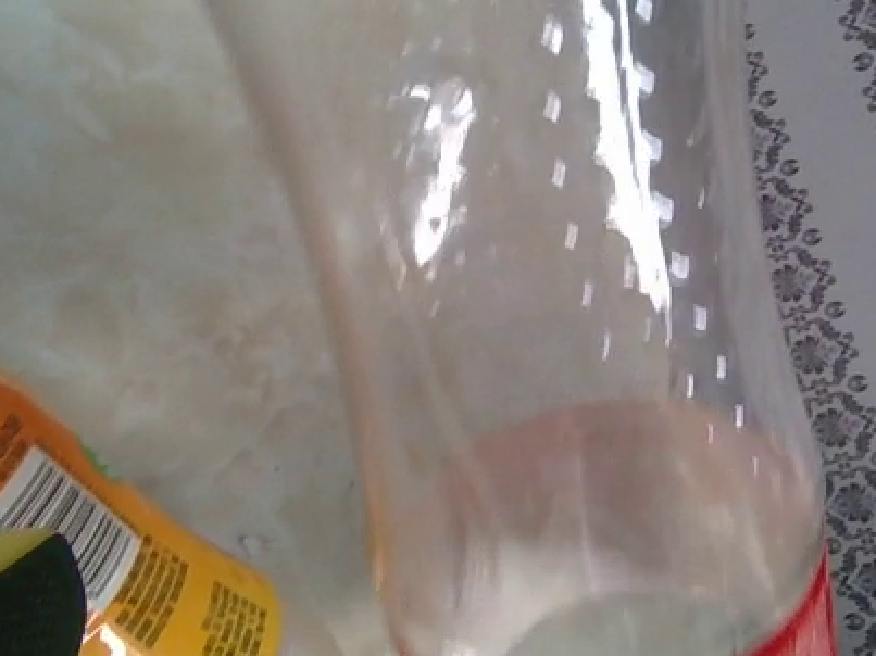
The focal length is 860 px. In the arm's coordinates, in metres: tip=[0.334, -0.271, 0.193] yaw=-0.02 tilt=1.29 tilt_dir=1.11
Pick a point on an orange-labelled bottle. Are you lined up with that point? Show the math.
Orange-labelled bottle: at (14, 489)
Where the gripper would land if it went straight down: left of the picture
Gap right in the picture ≈ -0.001 m
Gap up in the picture ≈ 0.032 m
Picture right, in the arm's axes = (cos(yaw), sin(yaw)) = (cos(-0.02), sin(-0.02)) = (1.000, -0.020)
Picture up, in the arm's axes = (-sin(yaw), cos(yaw)) = (0.020, 1.000)
Move = gap right × picture right + gap up × picture up = -0.001 × (1.000, -0.020) + 0.032 × (0.020, 1.000) = (0.000, 0.032) m
Target = tip + move = (0.334, -0.271) + (0.000, 0.032) = (0.334, -0.239) m
Length of the move = √(0.000² + 0.032²) = 0.032 m
Lined up (within 0.02 m)? 0.032 ≥ 0.02, so no
